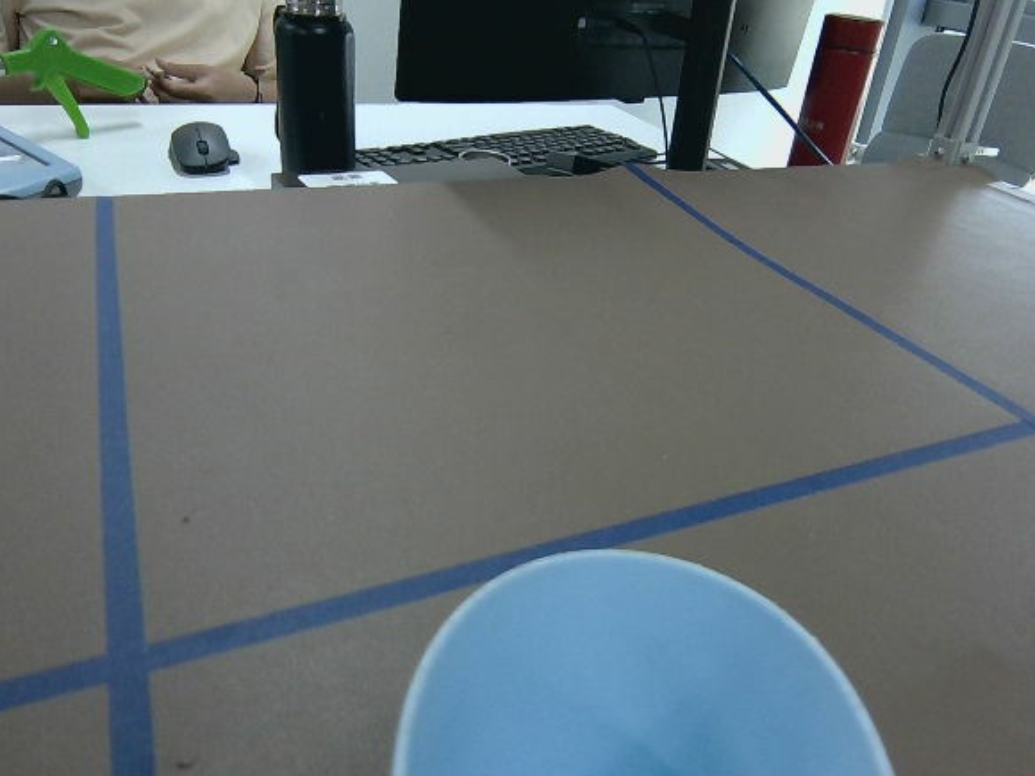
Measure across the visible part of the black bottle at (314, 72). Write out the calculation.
Physical size ≈ 6.8 cm
Edges: (278, 73), (354, 72)
Size in the image = √((354 - 278)² + (73 - 72)²) = 76 px
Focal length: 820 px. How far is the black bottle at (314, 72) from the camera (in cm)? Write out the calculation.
Distance from the camera = focal length × physical size / size in the image = 820 × 6.8 / 76 = 73.4 cm
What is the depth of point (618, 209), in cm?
62.3
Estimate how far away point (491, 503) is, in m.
0.31
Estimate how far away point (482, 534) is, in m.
0.29
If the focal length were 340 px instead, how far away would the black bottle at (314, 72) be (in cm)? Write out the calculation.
Distance from the camera = focal length × physical size / size in the image = 340 × 6.8 / 76 = 30.4 cm
